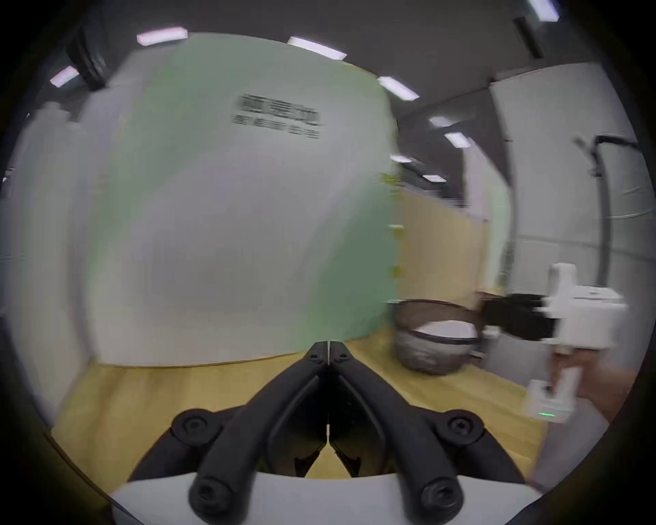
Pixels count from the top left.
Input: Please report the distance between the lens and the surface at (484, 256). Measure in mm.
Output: 1550 mm
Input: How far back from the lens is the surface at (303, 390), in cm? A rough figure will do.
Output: 7 cm
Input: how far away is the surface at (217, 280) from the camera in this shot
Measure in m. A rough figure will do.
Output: 0.47 m
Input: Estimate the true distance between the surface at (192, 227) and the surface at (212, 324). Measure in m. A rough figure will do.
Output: 0.27 m
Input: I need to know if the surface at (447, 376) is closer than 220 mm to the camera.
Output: no
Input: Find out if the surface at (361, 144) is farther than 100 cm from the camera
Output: no
